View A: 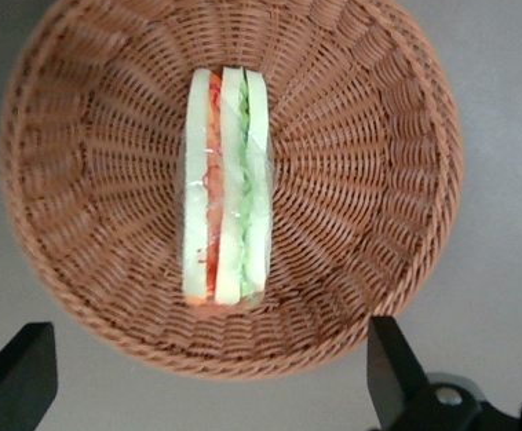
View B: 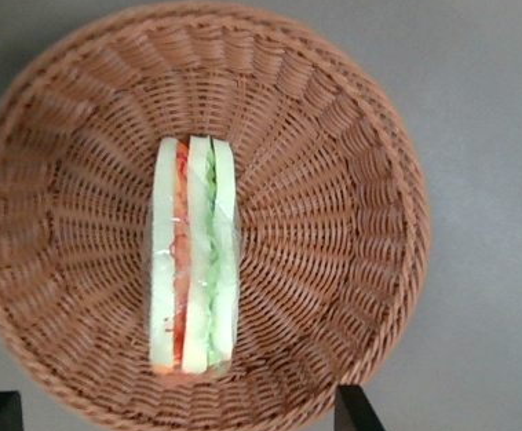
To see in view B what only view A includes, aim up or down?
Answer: Down
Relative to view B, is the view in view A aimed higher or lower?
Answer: Lower
